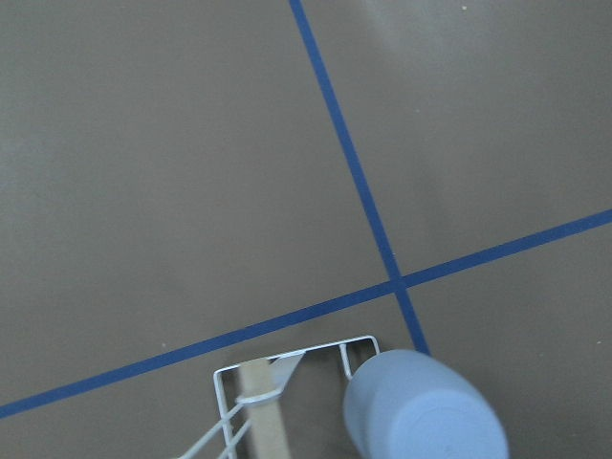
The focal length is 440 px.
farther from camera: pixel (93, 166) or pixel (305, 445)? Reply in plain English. The farther one is pixel (93, 166).
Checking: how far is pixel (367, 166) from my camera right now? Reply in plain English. Approximately 38.5 cm.
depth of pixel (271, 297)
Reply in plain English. 37.7 cm from the camera.
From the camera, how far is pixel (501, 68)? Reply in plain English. Roughly 38.6 cm.
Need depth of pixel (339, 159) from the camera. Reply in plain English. That's 38.9 cm.
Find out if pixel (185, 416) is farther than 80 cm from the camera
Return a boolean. false
